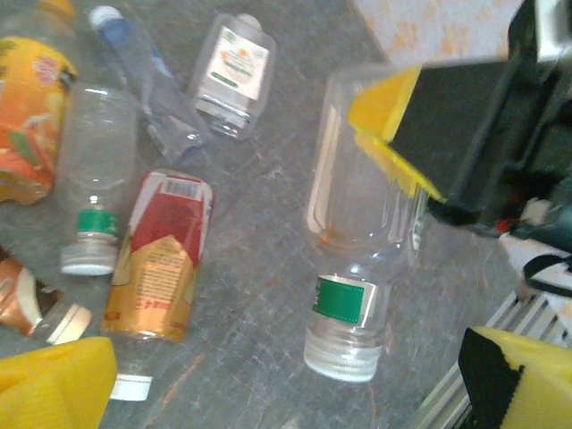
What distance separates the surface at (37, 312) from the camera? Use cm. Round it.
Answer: 25 cm.
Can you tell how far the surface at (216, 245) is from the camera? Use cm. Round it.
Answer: 37 cm.
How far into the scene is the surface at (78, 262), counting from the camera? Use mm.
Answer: 268 mm.
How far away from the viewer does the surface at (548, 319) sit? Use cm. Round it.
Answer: 60 cm.
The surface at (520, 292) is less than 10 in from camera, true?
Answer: No.
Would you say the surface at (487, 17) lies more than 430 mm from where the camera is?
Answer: Yes.
